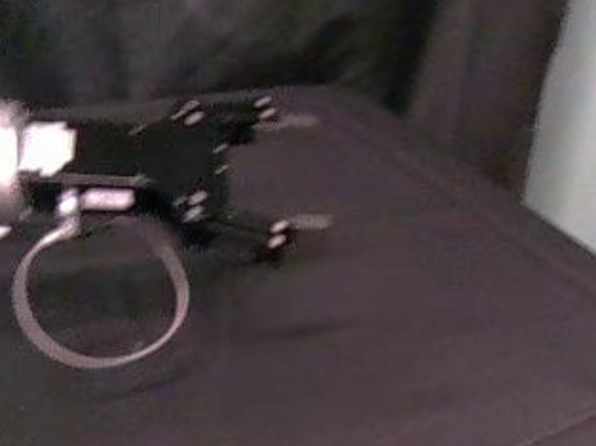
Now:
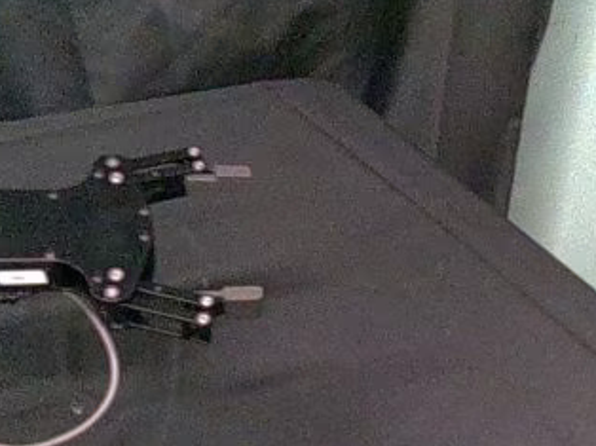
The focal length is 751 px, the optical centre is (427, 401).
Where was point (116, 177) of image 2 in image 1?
[194, 117]
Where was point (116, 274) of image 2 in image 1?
[199, 195]
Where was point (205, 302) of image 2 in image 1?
[280, 227]
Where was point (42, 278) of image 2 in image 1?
[129, 198]
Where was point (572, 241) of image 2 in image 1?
hidden
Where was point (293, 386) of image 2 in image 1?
[338, 334]
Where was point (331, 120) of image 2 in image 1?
[356, 119]
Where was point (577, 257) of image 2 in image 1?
hidden
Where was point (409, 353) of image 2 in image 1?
[444, 311]
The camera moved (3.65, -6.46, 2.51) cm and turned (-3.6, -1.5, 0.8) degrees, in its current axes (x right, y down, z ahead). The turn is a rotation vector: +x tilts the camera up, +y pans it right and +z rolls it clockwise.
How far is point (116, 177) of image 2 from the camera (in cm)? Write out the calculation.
Same point in image 1: (194, 117)
Lens distortion: small
Corrected for the turn = (194, 117) rotated by (3.6, 1.5, -0.8) degrees = (205, 67)
Shift in y = 67 - 177 = -110 px
Pixels from centre = 67 - 401 = -334 px
Depth = (focal length · move down - pixels from centre · move ahead) / shift = (751 · (-6.46) - (-334) · 2.51) / (-110) = (-4851.46 - (-838.34)) / (-110) = -4013.12 / (-110) = 36.5 cm
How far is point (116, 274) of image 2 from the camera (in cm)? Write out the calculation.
Same point in image 1: (199, 195)
Lens distortion: small
Corrected for the turn = (199, 195) rotated by (3.6, 1.5, -0.8) degrees = (213, 148)
Shift in y = 148 - 274 = -126 px
Pixels from centre = 148 - 401 = -253 px
Depth = (focal length · move down - pixels from centre · move ahead) / shift = (751 · (-6.46) - (-253) · 2.51) / (-126) = (-4851.46 - (-635.03)) / (-126) = -4216.43 / (-126) = 33.5 cm
